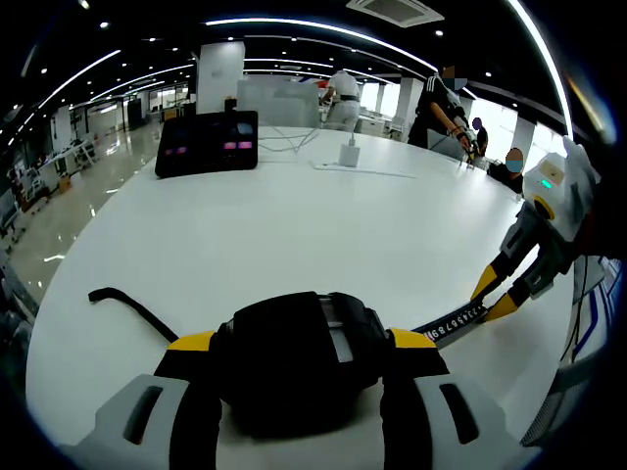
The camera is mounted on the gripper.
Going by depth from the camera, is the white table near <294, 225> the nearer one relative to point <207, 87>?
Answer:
Yes
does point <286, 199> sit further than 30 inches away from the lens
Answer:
No
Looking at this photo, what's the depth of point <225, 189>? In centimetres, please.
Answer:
33.1 centimetres
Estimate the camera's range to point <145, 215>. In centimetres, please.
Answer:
24.8 centimetres
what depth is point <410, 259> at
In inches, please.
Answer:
9.6 inches
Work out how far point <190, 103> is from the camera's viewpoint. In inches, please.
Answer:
137.5 inches
